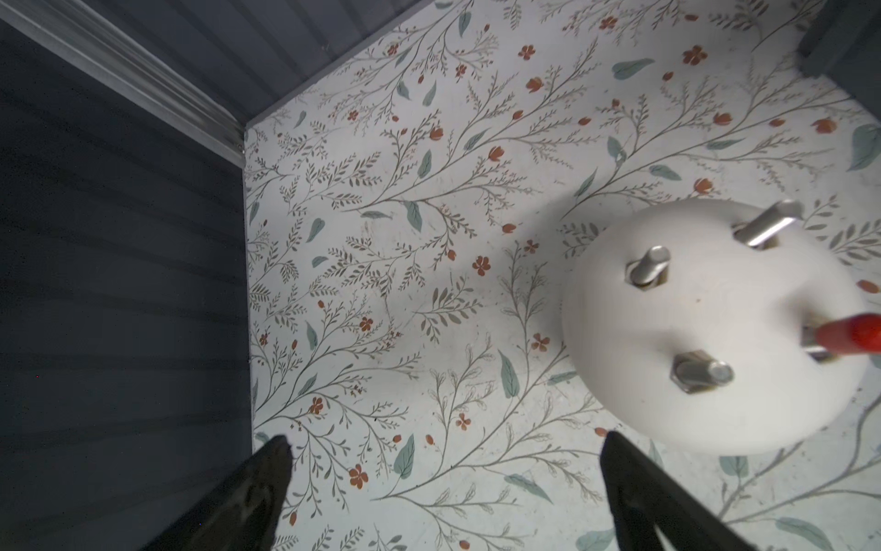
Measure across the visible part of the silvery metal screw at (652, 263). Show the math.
Actual span ≈ 1.9 cm
Edge pixels: (635, 284), (666, 248)
Apparent span = sqrt((666 - 635)^2 + (284 - 248)^2) = 48 px
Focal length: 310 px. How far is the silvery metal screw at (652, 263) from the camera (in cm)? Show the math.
Depth = focal length * actual span / apparent span = 310 * 1.9 / 48 = 12.3 cm
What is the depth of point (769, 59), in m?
0.23
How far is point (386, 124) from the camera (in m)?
0.36
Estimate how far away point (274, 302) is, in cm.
36.5
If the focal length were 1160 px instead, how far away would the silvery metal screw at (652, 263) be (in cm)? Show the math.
Depth = focal length * actual span / apparent span = 1160 * 1.9 / 48 = 45.9 cm
